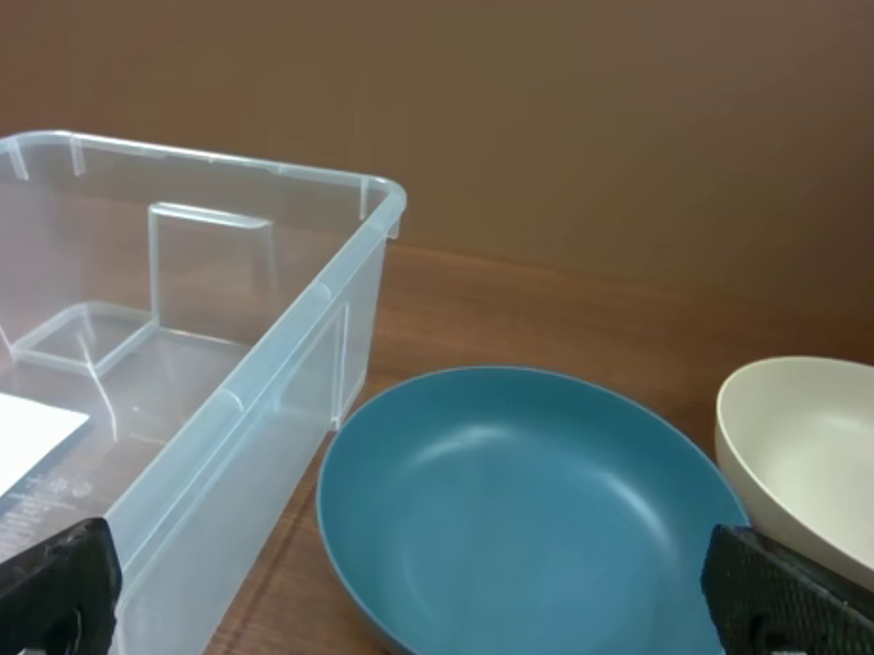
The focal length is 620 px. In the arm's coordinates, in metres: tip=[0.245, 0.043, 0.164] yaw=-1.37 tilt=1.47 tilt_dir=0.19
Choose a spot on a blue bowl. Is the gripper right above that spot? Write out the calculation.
Blue bowl: pixel (531, 509)
Going straight down, the gripper lands: below the image
Gap right in the image ≈ 0.071 m
Gap up in the image ≈ 0.175 m
Image right, in the arm's axes = (cos(yaw), sin(yaw)) = (cos(-1.37), sin(-1.37)) = (0.199, -0.980)
Image up, in the arm's axes = (-sin(yaw), cos(yaw)) = (0.980, 0.199)
Move = gap right * image right + gap up * image up = 0.071 * (0.199, -0.980) + 0.175 * (0.980, 0.199) = (0.186, -0.035) m
New position = tip + move = (0.245, 0.043) + (0.186, -0.035) = (0.431, 0.008) m
Length of the move = sqrt(0.186^2 + (-0.035)^2) = 0.189 m
Lined up (within 0.02 m)? 0.189 >= 0.02, so no
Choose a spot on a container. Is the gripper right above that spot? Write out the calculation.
Container: pixel (251, 397)
Going straight down, the gripper lands: below the image
Gap right in the image ≈ -0.052 m
Gap up in the image ≈ 0.093 m
Image right, in the arm's axes = (cos(yaw), sin(yaw)) = (cos(-1.37), sin(-1.37)) = (0.199, -0.980)
Image up, in the arm's axes = (-sin(yaw), cos(yaw)) = (0.980, 0.199)
Move = gap right * image right + gap up * image up = -0.052 * (0.199, -0.980) + 0.093 * (0.980, 0.199) = (0.081, 0.069) m
New position = tip + move = (0.245, 0.043) + (0.081, 0.069) = (0.326, 0.112) m
Length of the move = sqrt(0.081^2 + 0.069^2) = 0.106 m
Lined up (within 0.02 m)? 0.106 >= 0.02, so no
